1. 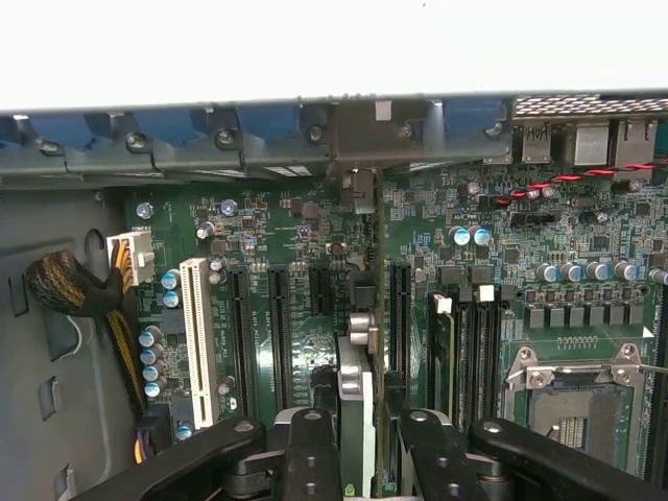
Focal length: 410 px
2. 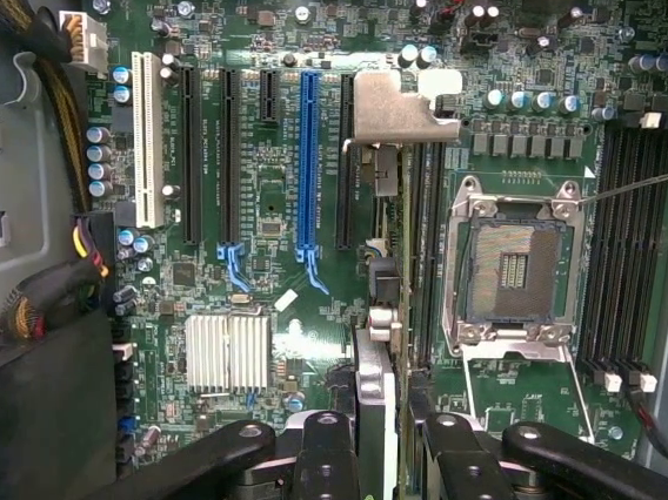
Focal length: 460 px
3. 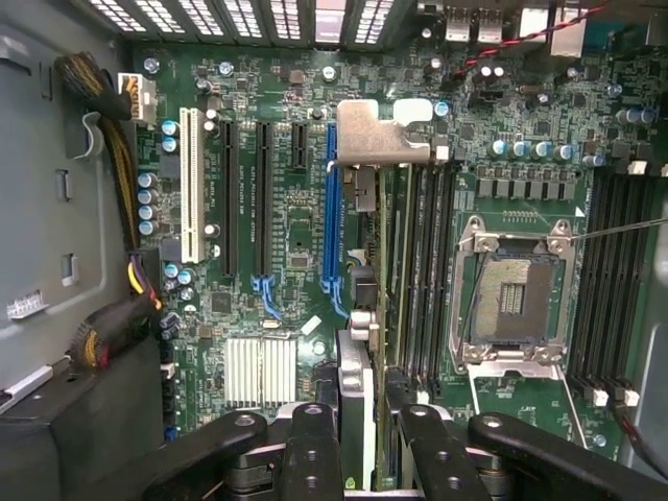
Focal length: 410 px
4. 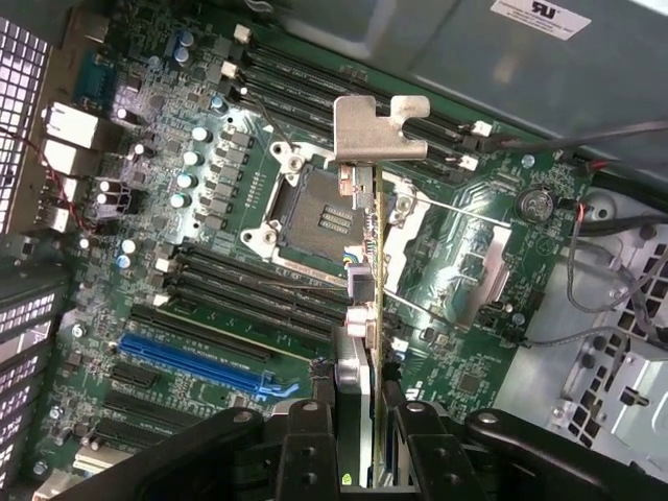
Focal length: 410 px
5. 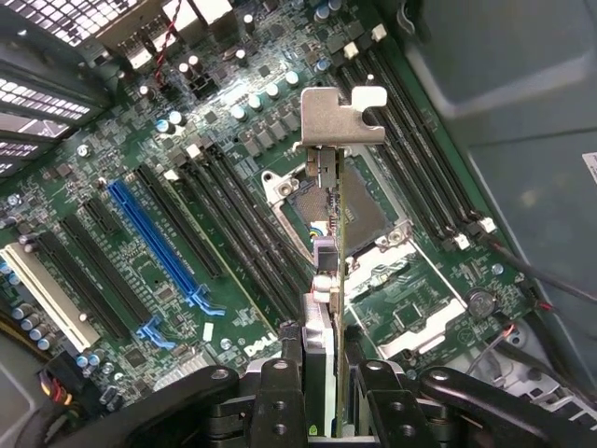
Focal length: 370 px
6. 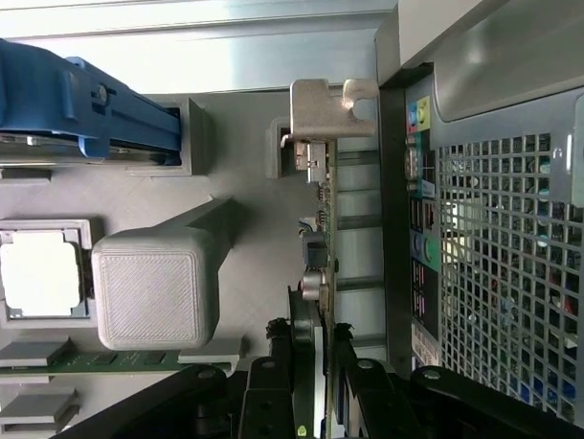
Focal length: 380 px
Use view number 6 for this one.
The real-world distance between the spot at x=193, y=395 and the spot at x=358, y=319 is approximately 17.1 centimeters.
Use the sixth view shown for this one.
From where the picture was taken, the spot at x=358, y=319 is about 24.7 centimeters away.
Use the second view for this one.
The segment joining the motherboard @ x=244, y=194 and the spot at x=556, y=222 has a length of 17.0 centimeters.
